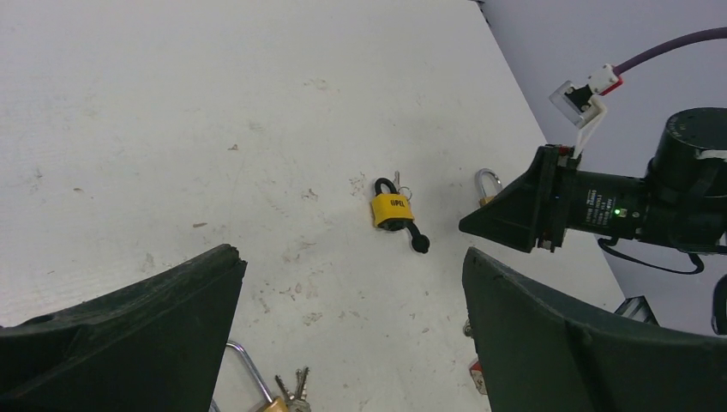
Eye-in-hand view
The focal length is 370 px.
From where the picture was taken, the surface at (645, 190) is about 305 millimetres away.
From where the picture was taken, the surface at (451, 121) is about 614 millimetres away.
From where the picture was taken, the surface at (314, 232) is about 405 millimetres away.
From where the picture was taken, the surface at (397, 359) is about 406 millimetres away.
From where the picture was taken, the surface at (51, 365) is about 60 millimetres away.
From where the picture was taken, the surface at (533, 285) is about 102 millimetres away.
